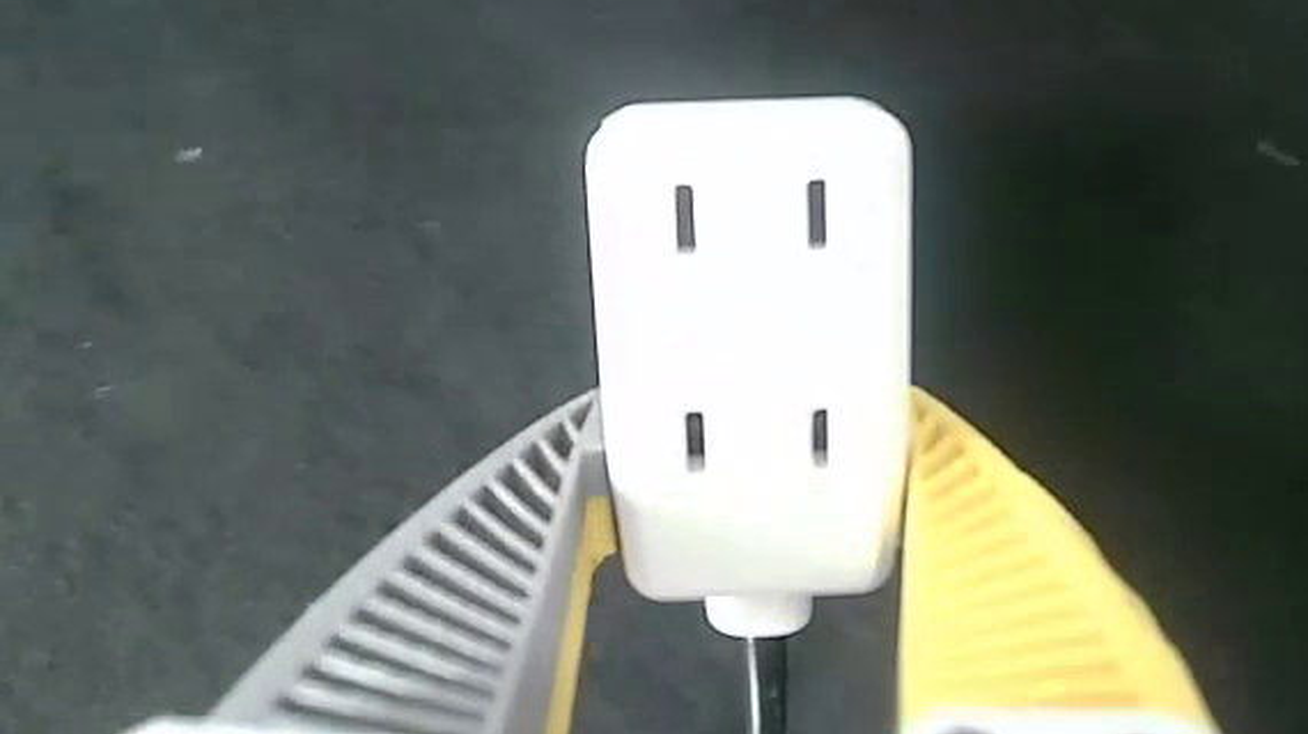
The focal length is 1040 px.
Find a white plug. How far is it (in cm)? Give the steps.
Position in the image: (751, 219)
Edge pixels: (600, 367), (907, 367)
Size in the image = 907 - 600 = 307 px
Physical size ~ 3.2 cm
Distance = focal length * physical size / size in the image = 1040 * 3.2 / 307 = 10.8 cm
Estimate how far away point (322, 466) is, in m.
0.17
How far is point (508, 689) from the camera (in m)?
0.08
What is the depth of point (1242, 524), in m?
0.14
